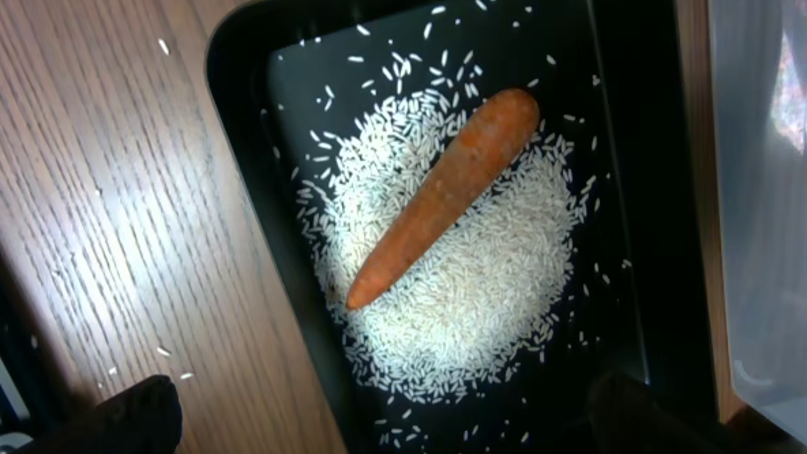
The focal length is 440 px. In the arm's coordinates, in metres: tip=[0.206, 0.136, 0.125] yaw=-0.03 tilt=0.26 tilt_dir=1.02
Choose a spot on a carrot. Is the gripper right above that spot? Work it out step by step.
Carrot: pixel (485, 146)
Where the gripper would land: (345, 246)
Gap right in the picture ≈ 0.059 m
Gap up in the picture ≈ 0.052 m
Picture right, in the arm's axes = (cos(yaw), sin(yaw)) = (cos(-0.03), sin(-0.03)) = (1.000, -0.030)
Picture up, in the arm's axes = (-sin(yaw), cos(yaw)) = (0.030, 1.000)
Move = gap right · picture right + gap up · picture up = 0.059 · (1.000, -0.030) + 0.052 · (0.030, 1.000) = (0.061, 0.050) m
New position = tip + move = (0.206, 0.136) + (0.061, 0.050) = (0.267, 0.186) m
Length of the move = √(0.061² + 0.050²) = 0.079 m
Lined up (within 0.02 m)? 0.079 ≥ 0.02, so no
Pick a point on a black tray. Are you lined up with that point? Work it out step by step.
Black tray: pixel (644, 312)
Where the gripper would land: (345, 246)
Gap right in the picture ≈ 0.170 m
Gap up in the picture ≈ -0.041 m
Picture right, in the arm's axes = (cos(yaw), sin(yaw)) = (cos(-0.03), sin(-0.03)) = (1.000, -0.030)
Picture up, in the arm's axes = (-sin(yaw), cos(yaw)) = (0.030, 1.000)
Move = gap right · picture right + gap up · picture up = 0.170 · (1.000, -0.030) + (-0.041) · (0.030, 1.000) = (0.169, -0.046) m
New position = tip + move = (0.206, 0.136) + (0.169, -0.046) = (0.375, 0.090) m
Length of the move = √(0.169² + (-0.046)²) = 0.175 m
Lined up (within 0.02 m)? 0.175 ≥ 0.02, so no
